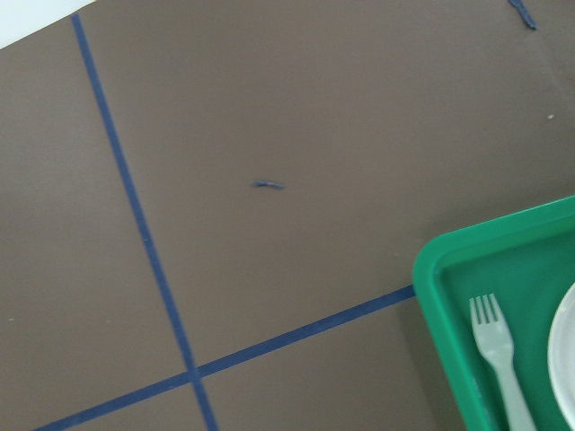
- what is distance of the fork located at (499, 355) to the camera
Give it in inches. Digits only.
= 13.3
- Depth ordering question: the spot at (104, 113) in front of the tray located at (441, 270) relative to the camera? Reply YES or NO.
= NO
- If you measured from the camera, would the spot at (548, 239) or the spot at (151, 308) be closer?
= spot at (548, 239)
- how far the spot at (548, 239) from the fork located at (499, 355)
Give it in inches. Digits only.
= 3.9
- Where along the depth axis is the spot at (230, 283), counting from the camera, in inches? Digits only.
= 15.9
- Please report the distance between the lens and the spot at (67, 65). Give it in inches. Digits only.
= 19.0
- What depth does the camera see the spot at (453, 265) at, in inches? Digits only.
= 13.9
